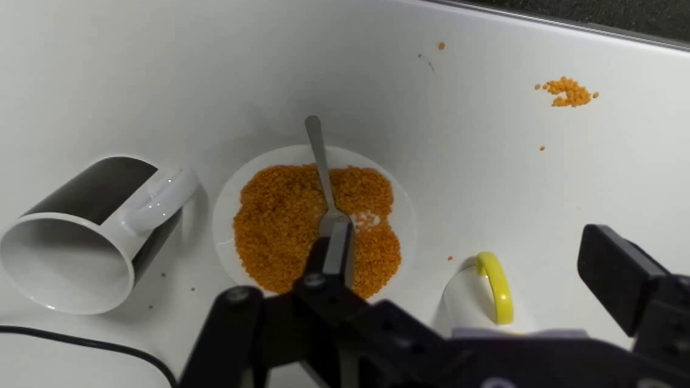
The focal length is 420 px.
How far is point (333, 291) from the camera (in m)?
0.11
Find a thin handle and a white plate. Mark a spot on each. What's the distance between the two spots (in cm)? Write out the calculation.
Thin handle: at (312, 121), depth ≈ 35.4 cm
White plate: at (295, 154), depth ≈ 36.5 cm
Difference in the image plane ≈ 3.2 cm
Depth difference = 36.5 − 35.4 = 1.1 cm
Straight-line distance = √(difference in the image plane² + depth difference²) = √(3.2² + 1.1²) = 3.4 cm
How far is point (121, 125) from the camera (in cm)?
34.5
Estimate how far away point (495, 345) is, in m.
0.08
